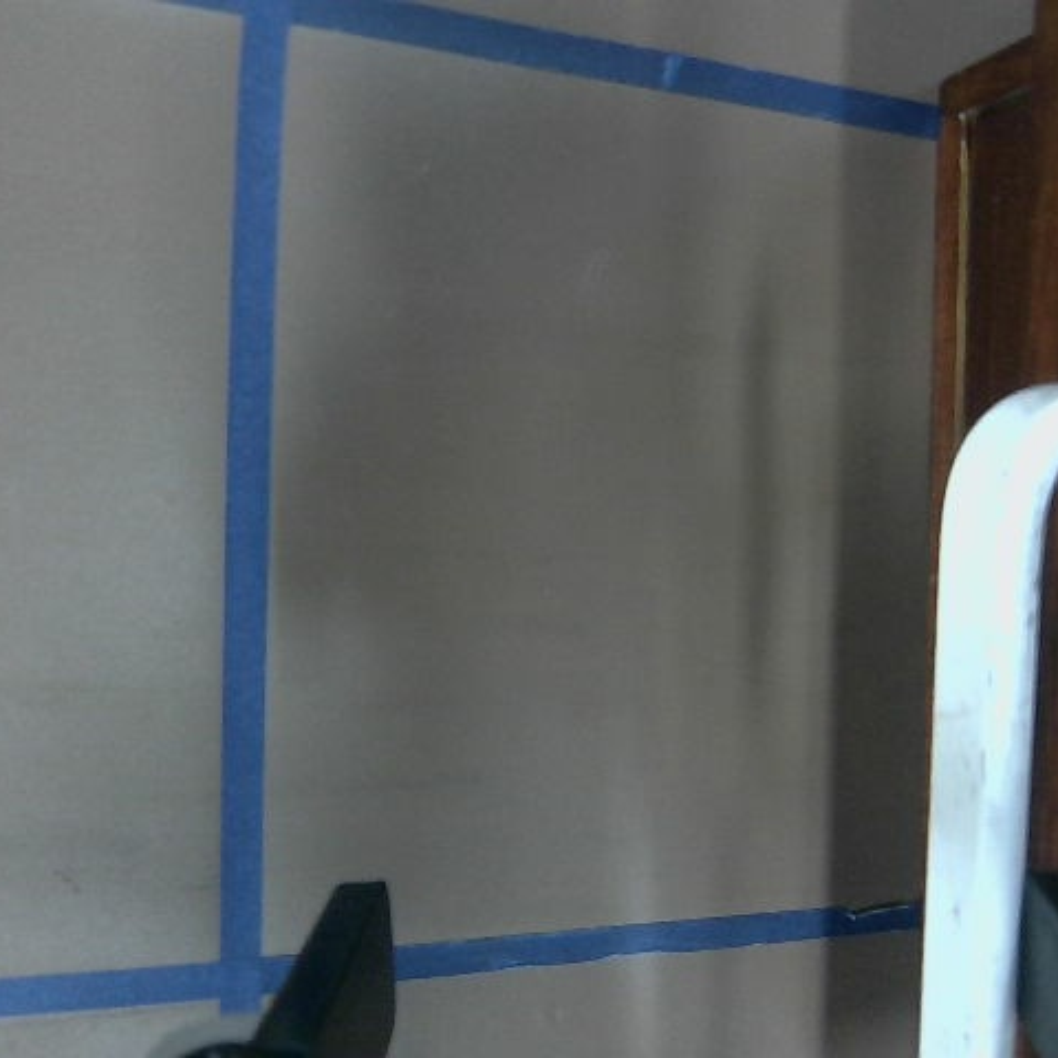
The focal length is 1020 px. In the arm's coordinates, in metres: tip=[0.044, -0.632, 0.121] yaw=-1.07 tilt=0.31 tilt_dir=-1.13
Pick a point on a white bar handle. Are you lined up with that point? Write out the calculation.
White bar handle: pixel (986, 730)
Where the gripper would land: (519, 689)
Gap right in the picture ≈ 0.034 m
Gap up in the picture ≈ 0.031 m (as if seen from straight overhead; perspective puts the point's pixel below the landing spot)
Picture right, in the arm's axes = (cos(yaw), sin(yaw)) = (cos(-1.07), sin(-1.07)) = (0.480, -0.877)
Picture up, in the arm's axes = (-sin(yaw), cos(yaw)) = (0.877, 0.480)
Move = gap right × picture right + gap up × picture up = 0.034 × (0.480, -0.877) + 0.031 × (0.877, 0.480) = (0.044, -0.015) m
Goal = tip + move = (0.044, -0.632) + (0.044, -0.015) = (0.088, -0.647) m
Distance to move = √(0.044² + (-0.015)²) = 0.046 m
Lined up (within 0.02 m)? 0.046 ≥ 0.02, so no
